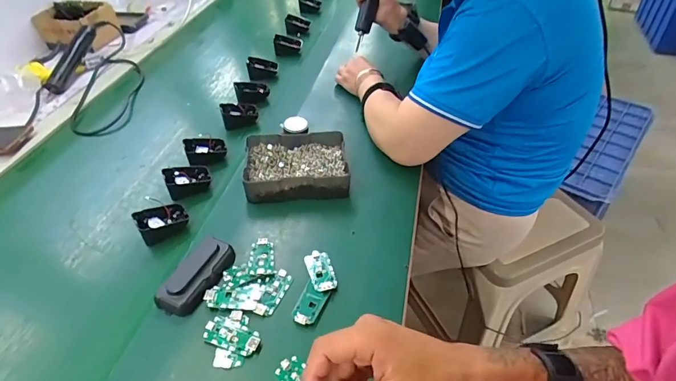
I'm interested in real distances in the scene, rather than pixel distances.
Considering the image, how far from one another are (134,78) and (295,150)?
52.8 centimetres

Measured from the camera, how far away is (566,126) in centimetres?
62.7

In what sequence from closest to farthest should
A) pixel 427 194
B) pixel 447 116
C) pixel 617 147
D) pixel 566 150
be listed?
1. pixel 447 116
2. pixel 566 150
3. pixel 427 194
4. pixel 617 147

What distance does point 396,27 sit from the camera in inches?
35.17

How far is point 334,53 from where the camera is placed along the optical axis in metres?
0.976

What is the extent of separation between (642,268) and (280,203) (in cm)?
142.2

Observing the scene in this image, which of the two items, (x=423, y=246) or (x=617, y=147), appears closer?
(x=423, y=246)

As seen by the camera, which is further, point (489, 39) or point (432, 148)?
point (432, 148)

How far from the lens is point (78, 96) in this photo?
34.12 inches

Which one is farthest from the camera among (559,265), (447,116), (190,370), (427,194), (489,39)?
(559,265)

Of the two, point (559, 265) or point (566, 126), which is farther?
point (559, 265)

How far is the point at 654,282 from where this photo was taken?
4.543ft

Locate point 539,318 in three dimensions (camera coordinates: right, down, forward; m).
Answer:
(0.626, 0.397, 1.245)

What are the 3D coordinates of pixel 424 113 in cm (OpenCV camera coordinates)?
(13.0, -11.6, 60.0)

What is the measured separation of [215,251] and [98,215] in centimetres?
22.7

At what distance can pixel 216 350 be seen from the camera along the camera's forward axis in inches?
17.41

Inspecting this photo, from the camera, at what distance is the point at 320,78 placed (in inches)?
35.77

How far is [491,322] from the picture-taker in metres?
0.883

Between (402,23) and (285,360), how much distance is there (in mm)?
736

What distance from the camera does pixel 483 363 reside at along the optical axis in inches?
12.25

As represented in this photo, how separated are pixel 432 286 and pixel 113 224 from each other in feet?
3.139

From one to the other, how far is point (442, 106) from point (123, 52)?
84.0 cm

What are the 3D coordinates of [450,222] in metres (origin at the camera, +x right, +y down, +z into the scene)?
(0.215, 0.062, 0.771)
